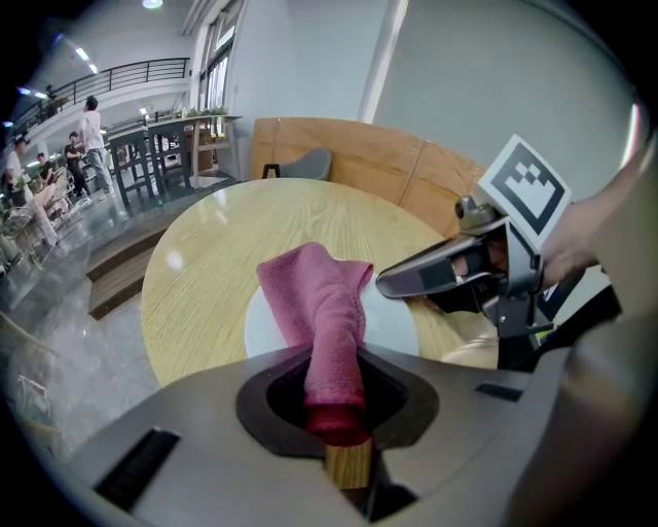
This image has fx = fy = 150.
<question>Say which is more distant from the camera: the spot at pixel column 210, row 219 or the cloth @ column 321, row 300.</question>
<answer>the spot at pixel column 210, row 219</answer>
<question>How far from the camera would you say the spot at pixel column 218, row 235 is? A rough figure will do.</question>
<answer>~19 centimetres</answer>
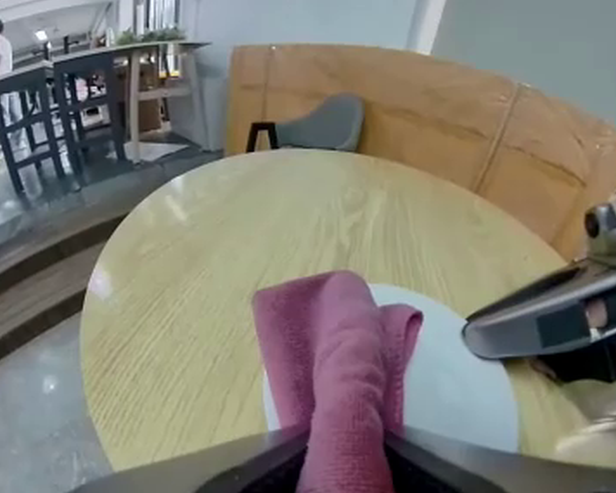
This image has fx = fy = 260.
<question>Say which is more distant from the camera: the cloth @ column 343, row 365 or the plate @ column 487, row 388.</question>
<answer>the plate</answer>
<question>How far from the camera would you say the spot at pixel column 423, row 59 is? A rough figure will do.</question>
<answer>~80 centimetres</answer>
